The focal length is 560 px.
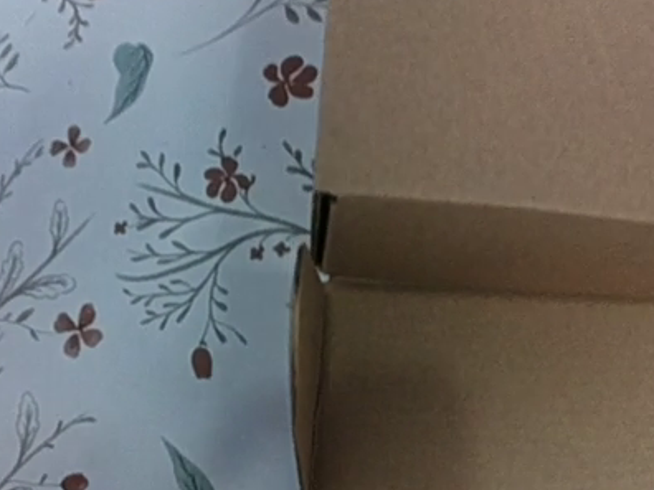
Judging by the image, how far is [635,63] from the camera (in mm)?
96

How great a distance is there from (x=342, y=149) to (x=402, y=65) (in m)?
0.019

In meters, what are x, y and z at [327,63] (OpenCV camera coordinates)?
(0.000, -0.031, 0.094)

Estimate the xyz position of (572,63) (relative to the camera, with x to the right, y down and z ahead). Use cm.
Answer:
(4.6, -3.4, 9.6)

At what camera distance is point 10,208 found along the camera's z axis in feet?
0.490

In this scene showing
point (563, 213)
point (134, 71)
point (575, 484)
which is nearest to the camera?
point (563, 213)

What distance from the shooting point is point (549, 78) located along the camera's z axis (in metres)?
0.095

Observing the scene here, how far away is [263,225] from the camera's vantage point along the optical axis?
15.1cm

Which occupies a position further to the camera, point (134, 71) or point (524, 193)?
point (134, 71)

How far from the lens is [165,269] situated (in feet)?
0.482

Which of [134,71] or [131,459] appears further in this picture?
[134,71]

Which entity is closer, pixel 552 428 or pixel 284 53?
pixel 552 428

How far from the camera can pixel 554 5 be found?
0.324ft

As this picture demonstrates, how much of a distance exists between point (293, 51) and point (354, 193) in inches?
3.57

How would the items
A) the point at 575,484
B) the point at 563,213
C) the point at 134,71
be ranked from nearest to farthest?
the point at 563,213 → the point at 575,484 → the point at 134,71

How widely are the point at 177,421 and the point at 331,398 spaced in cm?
4.0

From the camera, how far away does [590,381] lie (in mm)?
139

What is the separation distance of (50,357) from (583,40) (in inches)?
5.92

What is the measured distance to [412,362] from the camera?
5.52 inches

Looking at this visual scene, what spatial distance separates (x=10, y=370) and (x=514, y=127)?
0.461 ft

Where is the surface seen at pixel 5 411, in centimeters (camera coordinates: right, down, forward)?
(-9.0, 4.6, 13.5)

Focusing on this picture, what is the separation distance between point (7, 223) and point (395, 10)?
0.406 feet

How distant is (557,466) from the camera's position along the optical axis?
0.134 m
